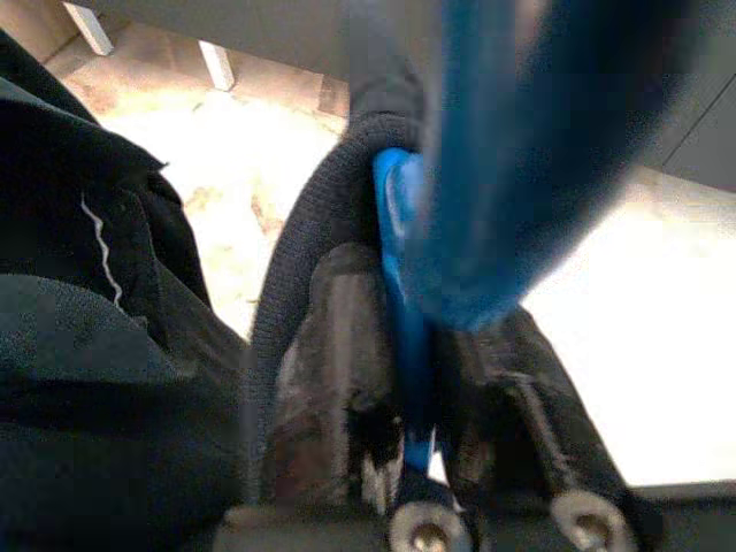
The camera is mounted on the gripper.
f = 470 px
Tell me the distance from the camera to the surface at (x=572, y=201). Answer in mm. 61
How much distance separates the camera from the surface at (x=308, y=399)? Answer in mm. 60
Find how much deeper the surface at (x=244, y=207) is than the surface at (x=515, y=259) in this image. Answer in mm. 1053
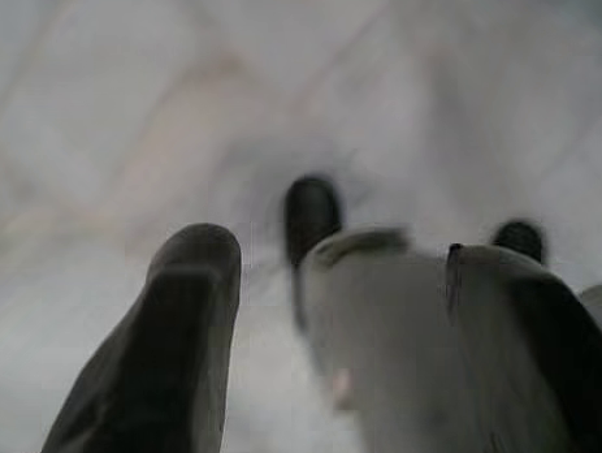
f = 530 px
Tell me the distance from the camera to the surface at (x=85, y=18). Answer in mm. 577
How much distance separates the camera from the surface at (x=122, y=50)? Answer in mm. 585
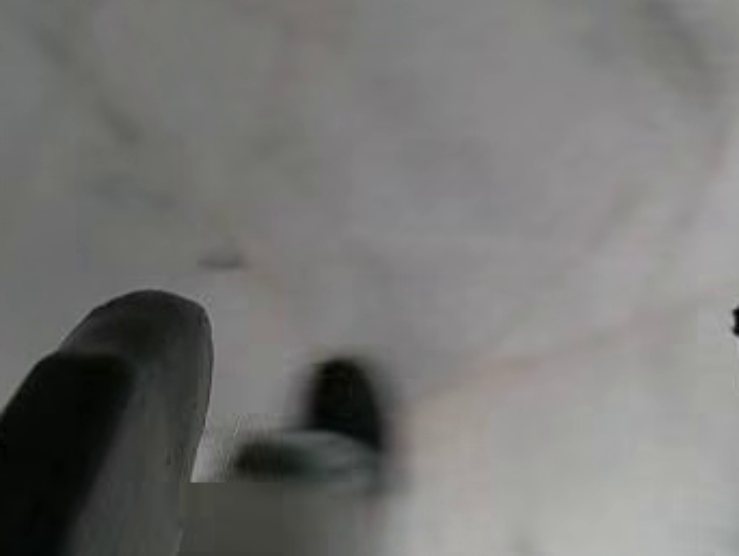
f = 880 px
Tell me the distance from the camera to the surface at (x=500, y=271). Answer in mm. 636
How much distance separates the camera from the surface at (x=117, y=373)? Answer in mm. 74
